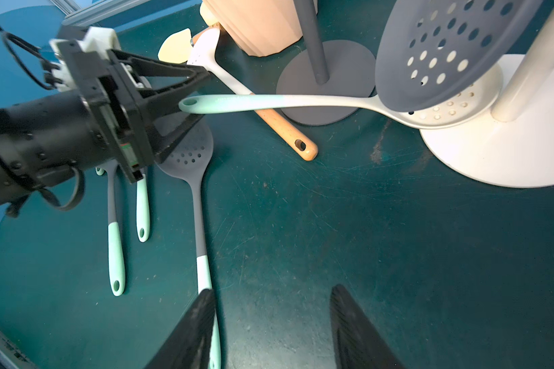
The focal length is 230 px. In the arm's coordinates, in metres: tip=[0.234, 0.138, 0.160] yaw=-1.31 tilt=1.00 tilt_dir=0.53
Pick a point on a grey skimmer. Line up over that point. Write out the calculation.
Grey skimmer: at (448, 42)
Where the gripper would land: (325, 301)
Error right in the picture ≈ 0.107 m
Error up in the picture ≈ 0.127 m
Picture right, in the arm's axes = (cos(yaw), sin(yaw)) = (cos(-1.31), sin(-1.31)) = (0.258, -0.966)
Picture up, in the arm's axes = (-sin(yaw), cos(yaw)) = (0.966, 0.258)
Move = error right × picture right + error up × picture up = 0.107 × (0.258, -0.966) + 0.127 × (0.966, 0.258) = (0.150, -0.071) m
New position = tip + move = (0.234, 0.138) + (0.150, -0.071) = (0.384, 0.067) m
Distance to move = √(0.150² + (-0.071)²) = 0.166 m
Lined up already (within 0.02 m)? 0.166 ≥ 0.02, so no
